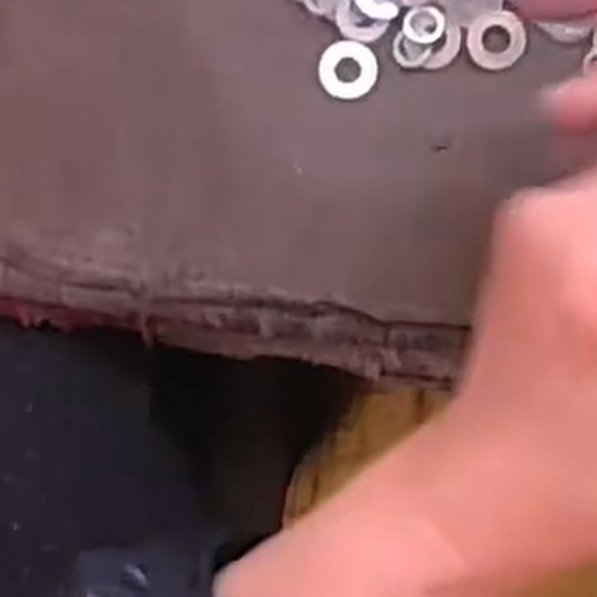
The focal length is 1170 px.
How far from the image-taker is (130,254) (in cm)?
36.0

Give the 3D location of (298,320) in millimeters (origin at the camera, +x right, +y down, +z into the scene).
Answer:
(0, 7, 353)

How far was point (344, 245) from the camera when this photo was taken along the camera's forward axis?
0.350 metres

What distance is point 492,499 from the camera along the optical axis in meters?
0.263

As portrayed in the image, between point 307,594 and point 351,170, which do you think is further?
point 351,170

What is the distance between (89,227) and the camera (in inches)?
14.11

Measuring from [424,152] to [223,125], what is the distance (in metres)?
0.060

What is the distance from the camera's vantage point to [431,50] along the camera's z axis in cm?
35.1

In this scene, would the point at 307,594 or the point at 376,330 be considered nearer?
the point at 307,594

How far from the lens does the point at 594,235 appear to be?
24.2 cm

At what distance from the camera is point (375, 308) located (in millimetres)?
351

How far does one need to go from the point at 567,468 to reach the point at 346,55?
6.11 inches

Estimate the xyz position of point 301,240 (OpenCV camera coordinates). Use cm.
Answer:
(0.1, -1.7, 35.2)

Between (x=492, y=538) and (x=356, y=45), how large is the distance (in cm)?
16.1

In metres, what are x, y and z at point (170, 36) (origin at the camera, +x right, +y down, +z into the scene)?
(-0.038, -0.079, 0.358)

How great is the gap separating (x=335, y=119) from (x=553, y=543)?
5.91 inches

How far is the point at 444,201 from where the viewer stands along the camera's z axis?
0.347m

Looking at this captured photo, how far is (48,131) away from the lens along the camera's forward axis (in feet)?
1.164

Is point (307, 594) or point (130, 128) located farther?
point (130, 128)

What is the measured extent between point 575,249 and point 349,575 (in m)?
0.099

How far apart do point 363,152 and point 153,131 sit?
63 mm
